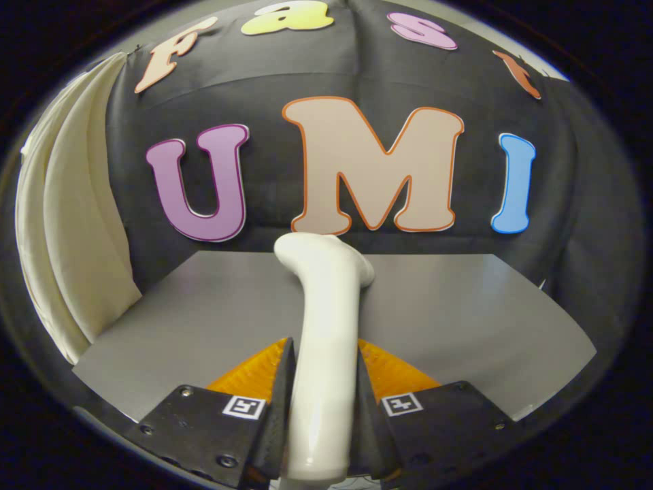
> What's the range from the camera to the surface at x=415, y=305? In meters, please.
0.184m.
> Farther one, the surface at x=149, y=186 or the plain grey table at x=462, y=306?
The surface at x=149, y=186.
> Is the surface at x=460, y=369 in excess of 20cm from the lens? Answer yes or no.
No.
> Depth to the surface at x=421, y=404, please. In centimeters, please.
5.8cm.
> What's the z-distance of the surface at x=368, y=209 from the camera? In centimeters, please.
43.9cm.
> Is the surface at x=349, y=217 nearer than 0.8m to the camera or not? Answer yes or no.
Yes.
